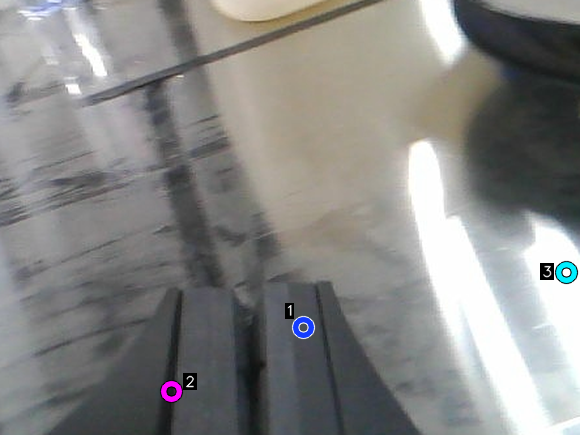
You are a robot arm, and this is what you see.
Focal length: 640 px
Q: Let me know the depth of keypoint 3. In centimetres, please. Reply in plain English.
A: It's about 25.0 cm away.
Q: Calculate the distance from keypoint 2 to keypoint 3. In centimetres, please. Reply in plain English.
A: That's roughly 20.2 cm.
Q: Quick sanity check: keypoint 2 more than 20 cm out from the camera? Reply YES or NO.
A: NO
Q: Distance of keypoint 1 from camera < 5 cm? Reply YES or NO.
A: NO
